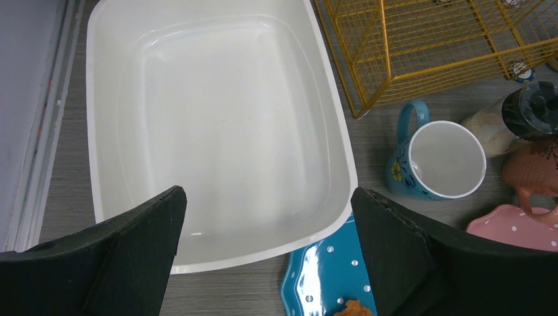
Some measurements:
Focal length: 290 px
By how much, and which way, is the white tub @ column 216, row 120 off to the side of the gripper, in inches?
3.3 in left
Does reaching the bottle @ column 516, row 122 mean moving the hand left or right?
right
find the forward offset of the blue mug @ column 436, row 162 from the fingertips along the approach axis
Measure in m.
approx. 0.139 m
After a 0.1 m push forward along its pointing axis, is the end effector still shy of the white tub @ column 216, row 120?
yes
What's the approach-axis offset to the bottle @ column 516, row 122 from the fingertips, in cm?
approx. 14.6 cm
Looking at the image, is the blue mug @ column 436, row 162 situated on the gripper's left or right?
right
